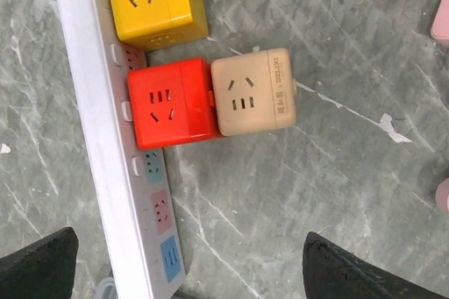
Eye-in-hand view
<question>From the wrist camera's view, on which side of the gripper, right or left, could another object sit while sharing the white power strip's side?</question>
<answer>Left.</answer>
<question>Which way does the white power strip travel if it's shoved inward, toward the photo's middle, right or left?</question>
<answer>Right.</answer>
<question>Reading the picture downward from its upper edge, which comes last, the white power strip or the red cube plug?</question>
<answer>The white power strip.</answer>
